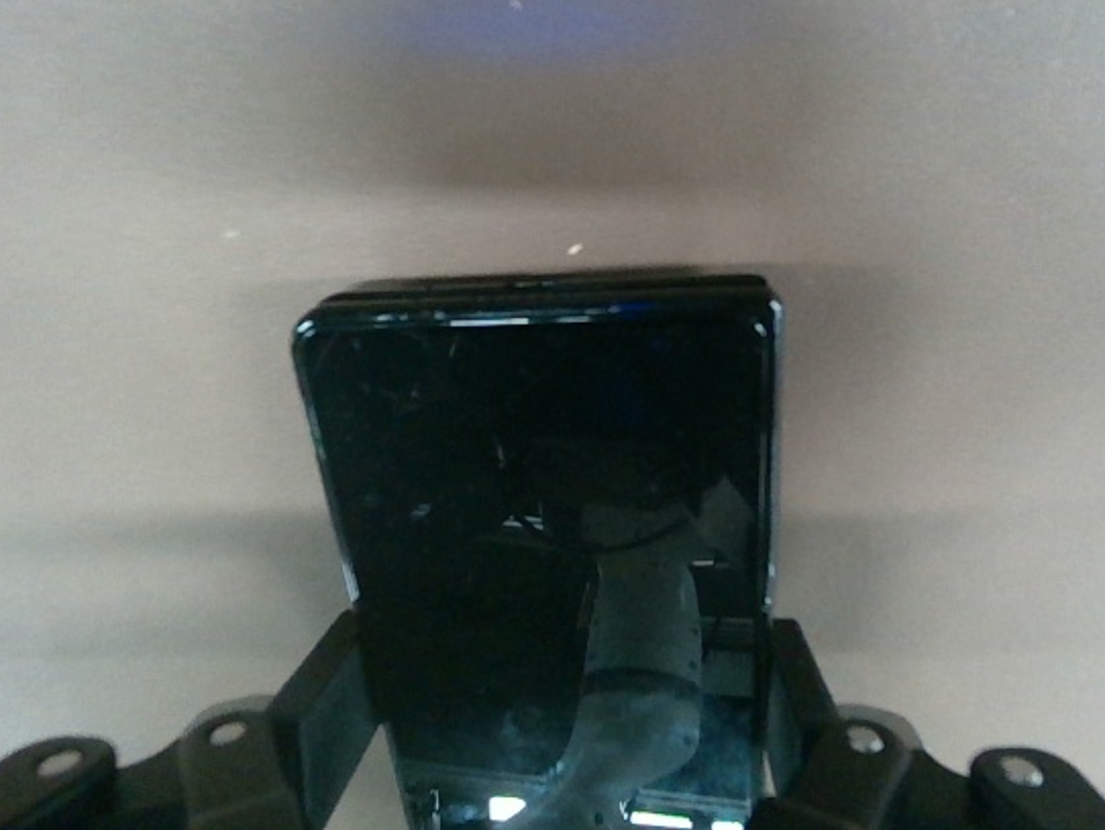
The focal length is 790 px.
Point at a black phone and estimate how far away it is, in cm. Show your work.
Pixel: (545, 447)
Edges: (344, 561), (770, 555)
Apparent size = √((770 - 344)² + (561 - 555)²) = 426 px
True size ≈ 6.9 cm
Depth = focal length × true size / apparent size = 790 × 6.9 / 426 = 12.8 cm
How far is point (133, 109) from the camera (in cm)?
11.5
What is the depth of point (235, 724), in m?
0.114
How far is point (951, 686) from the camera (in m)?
0.168
